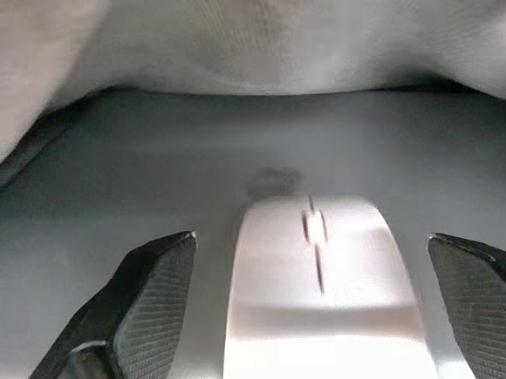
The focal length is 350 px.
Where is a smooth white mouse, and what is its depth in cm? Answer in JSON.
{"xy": [326, 341], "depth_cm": 8.6}
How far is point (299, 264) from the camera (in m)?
0.104
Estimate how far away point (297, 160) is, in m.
0.184
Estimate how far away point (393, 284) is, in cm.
9.8
